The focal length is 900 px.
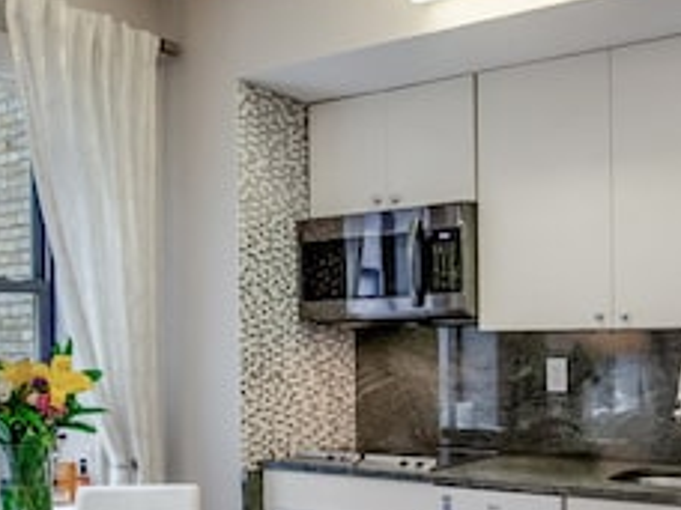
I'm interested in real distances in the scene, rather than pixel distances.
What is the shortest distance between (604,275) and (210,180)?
1.51 meters

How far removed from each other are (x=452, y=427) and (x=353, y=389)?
0.51 metres

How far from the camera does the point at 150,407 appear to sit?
3.27m

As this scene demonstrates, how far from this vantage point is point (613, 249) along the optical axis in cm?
293

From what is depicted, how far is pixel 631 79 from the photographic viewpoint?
2953mm

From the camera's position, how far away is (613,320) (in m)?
2.89

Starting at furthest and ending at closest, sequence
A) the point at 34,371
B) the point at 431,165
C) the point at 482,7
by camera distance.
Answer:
1. the point at 431,165
2. the point at 482,7
3. the point at 34,371

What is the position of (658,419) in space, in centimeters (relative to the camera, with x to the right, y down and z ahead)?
(114, 59, 308)

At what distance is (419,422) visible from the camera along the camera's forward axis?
3.63m

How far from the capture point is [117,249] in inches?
128

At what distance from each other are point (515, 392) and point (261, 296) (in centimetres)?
104

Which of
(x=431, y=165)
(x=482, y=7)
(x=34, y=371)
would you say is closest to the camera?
(x=34, y=371)

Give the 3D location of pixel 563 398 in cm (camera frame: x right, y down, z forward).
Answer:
(85, 55, 331)

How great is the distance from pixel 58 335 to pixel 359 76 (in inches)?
59.1

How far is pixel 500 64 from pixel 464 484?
1466mm

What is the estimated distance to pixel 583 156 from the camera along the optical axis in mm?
3025

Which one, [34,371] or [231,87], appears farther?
[231,87]

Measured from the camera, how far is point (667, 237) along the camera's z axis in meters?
2.83

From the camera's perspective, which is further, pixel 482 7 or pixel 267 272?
pixel 267 272

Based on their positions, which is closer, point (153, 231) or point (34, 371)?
point (34, 371)

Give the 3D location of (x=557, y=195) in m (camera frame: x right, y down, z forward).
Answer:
(0.75, -0.20, 3.07)

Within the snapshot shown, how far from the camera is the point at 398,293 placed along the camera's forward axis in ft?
10.8

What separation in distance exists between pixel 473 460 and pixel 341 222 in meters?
1.04
